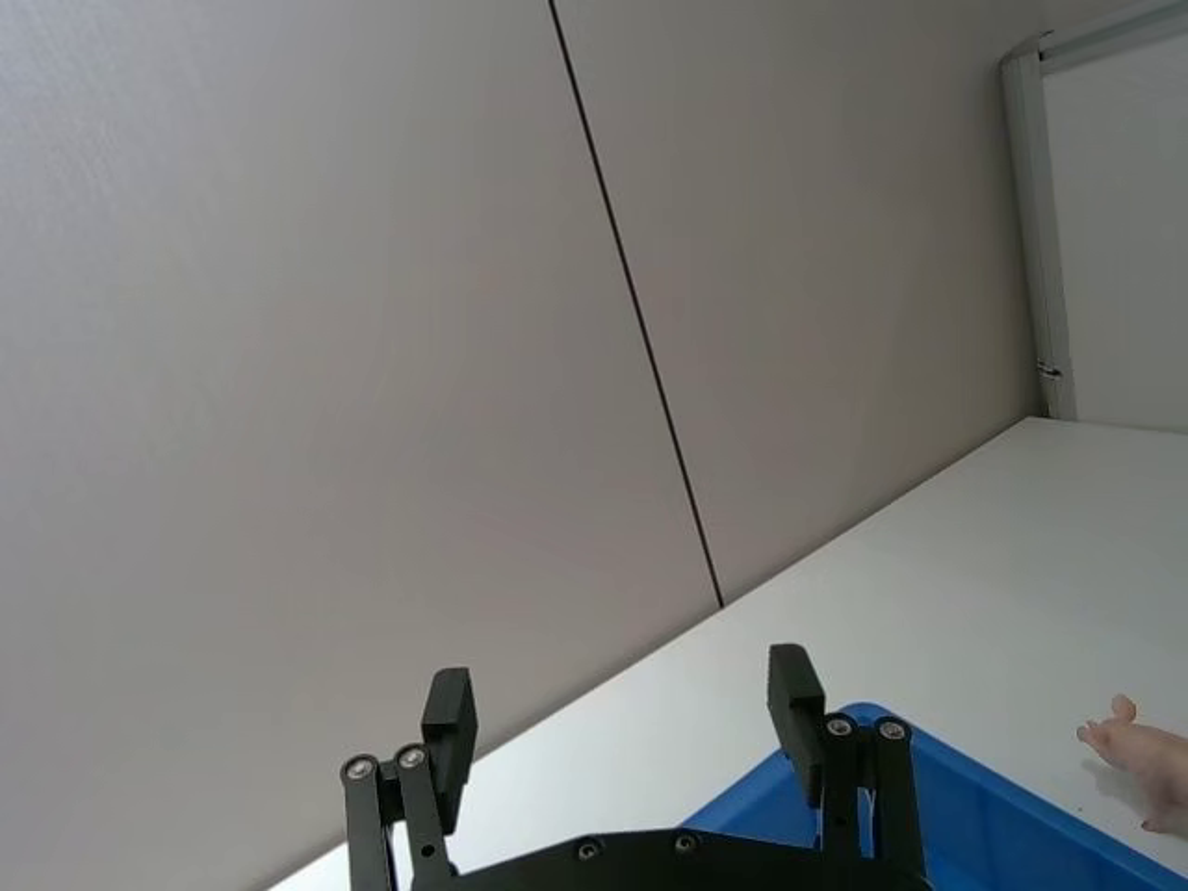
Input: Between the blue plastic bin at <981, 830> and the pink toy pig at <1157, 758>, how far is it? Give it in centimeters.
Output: 9 centimetres
